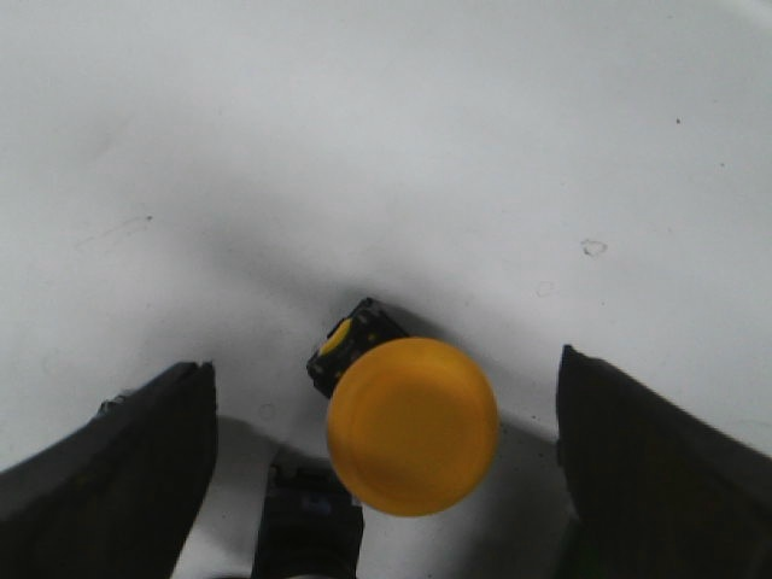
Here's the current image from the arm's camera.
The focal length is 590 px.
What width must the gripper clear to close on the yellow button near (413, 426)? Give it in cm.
3.9 centimetres
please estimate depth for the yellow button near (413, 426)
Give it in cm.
13.0 centimetres
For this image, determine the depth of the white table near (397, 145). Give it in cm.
20.4 centimetres
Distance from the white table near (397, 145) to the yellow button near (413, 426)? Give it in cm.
10.6 centimetres
